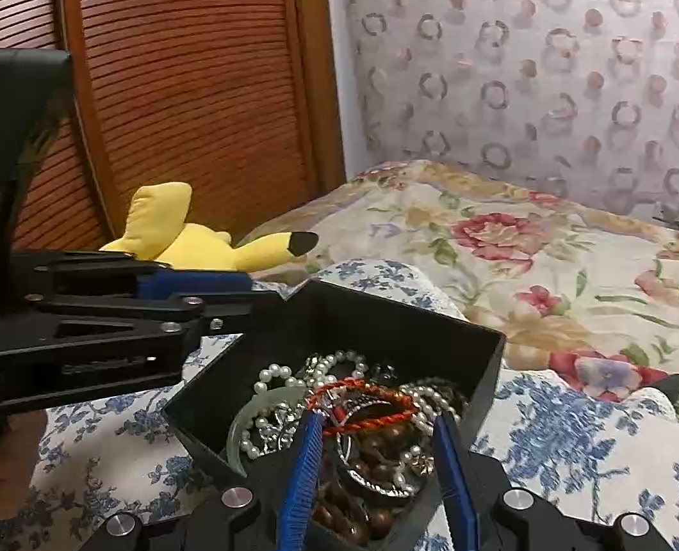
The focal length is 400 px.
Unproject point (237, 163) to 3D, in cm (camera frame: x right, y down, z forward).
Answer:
(-29.1, -32.3, 107.4)

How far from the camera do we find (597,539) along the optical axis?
2.02 inches

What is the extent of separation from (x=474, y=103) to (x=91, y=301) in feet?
6.652

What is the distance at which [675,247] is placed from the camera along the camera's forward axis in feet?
2.734

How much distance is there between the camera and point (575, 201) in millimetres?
1699

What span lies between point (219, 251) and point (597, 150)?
173.6 centimetres

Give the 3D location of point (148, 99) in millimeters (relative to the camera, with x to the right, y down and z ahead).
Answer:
(-453, -424, 787)

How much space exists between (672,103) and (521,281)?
139.8 centimetres

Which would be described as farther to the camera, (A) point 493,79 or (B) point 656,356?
(A) point 493,79

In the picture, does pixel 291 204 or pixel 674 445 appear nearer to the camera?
pixel 674 445

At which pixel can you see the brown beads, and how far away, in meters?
(380, 521), 0.153 meters

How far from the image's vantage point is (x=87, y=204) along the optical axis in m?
0.763

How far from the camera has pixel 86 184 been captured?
2.454 feet

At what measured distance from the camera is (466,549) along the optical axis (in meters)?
0.057

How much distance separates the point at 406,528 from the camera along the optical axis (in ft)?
0.395

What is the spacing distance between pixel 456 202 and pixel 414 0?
1.288m

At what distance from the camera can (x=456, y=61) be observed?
67.52 inches

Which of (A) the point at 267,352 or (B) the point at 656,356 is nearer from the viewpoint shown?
(A) the point at 267,352
